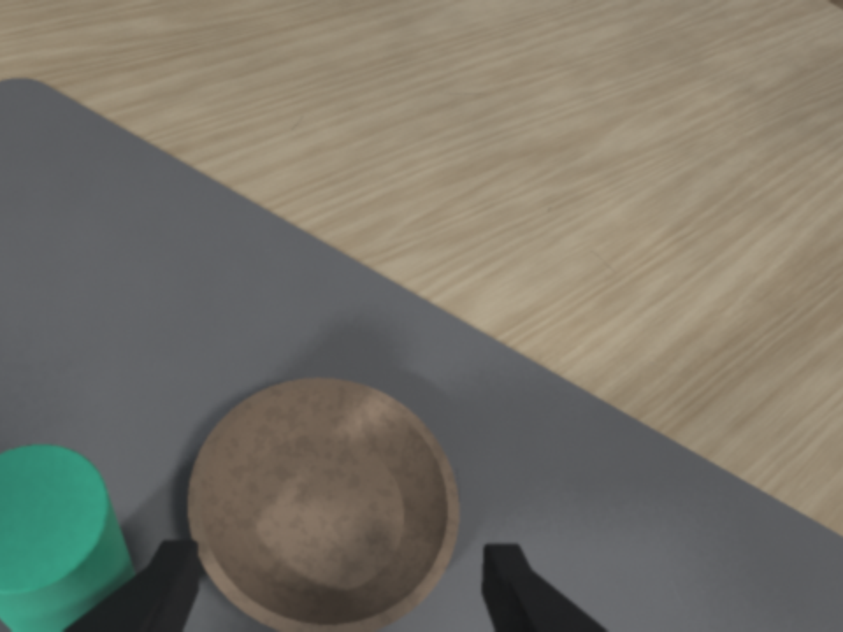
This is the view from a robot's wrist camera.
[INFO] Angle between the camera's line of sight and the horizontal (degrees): 51
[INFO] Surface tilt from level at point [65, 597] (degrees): 90
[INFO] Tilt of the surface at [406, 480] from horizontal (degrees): 42
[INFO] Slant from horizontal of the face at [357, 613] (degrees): 47
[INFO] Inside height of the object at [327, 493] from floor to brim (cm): 1.0
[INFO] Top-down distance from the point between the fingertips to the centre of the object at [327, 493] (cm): 2.6
